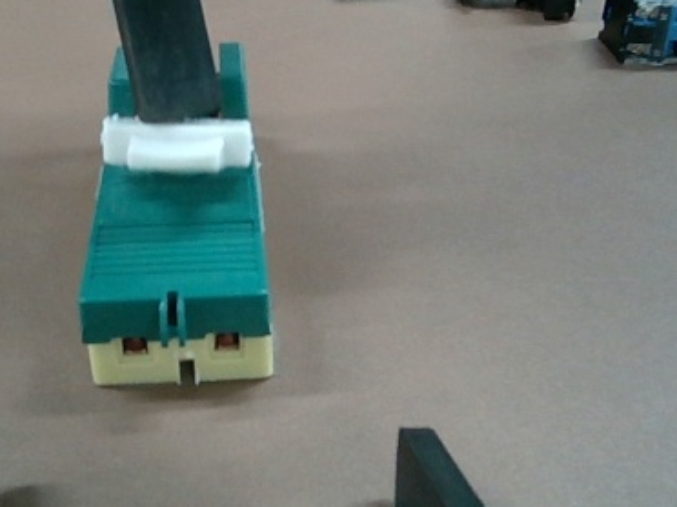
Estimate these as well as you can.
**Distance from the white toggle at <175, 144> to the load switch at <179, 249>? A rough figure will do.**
28 millimeters

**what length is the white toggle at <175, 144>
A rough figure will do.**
40 millimeters

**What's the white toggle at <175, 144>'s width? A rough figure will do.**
13 millimeters

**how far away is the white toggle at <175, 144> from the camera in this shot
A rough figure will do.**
180 millimeters

